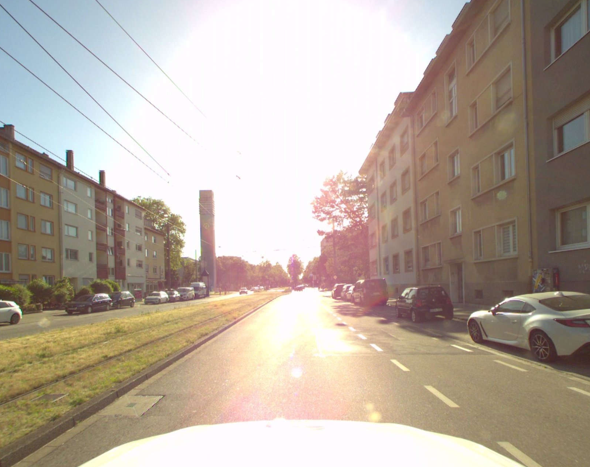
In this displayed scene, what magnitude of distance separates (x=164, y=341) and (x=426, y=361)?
253 inches

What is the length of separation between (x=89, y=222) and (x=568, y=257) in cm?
4885

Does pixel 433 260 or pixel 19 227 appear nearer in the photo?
pixel 433 260

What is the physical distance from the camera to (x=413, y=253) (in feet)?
89.4

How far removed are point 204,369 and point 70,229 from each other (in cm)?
4385

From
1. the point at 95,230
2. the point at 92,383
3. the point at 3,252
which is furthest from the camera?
the point at 95,230

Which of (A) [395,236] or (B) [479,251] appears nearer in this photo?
(B) [479,251]

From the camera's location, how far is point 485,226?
17061mm

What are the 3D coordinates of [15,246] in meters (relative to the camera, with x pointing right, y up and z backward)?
(-26.03, -1.27, -32.99)

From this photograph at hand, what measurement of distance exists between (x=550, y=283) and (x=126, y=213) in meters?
56.6

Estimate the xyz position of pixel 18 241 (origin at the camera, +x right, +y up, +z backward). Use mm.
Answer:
(-26102, -778, -33597)

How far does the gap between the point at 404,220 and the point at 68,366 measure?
26980mm

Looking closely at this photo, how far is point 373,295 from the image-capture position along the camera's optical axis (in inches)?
982

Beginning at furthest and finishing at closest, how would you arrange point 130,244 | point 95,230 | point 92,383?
point 130,244, point 95,230, point 92,383

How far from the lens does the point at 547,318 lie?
272 inches

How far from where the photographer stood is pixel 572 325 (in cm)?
642

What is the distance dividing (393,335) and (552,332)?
4988 mm

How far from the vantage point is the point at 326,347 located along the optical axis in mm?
8813

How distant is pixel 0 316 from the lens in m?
19.4

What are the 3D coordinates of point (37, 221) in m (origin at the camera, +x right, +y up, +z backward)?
(-26.12, 1.08, -36.31)

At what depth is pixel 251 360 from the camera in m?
7.33

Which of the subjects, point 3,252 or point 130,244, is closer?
point 3,252

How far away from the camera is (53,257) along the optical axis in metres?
38.1
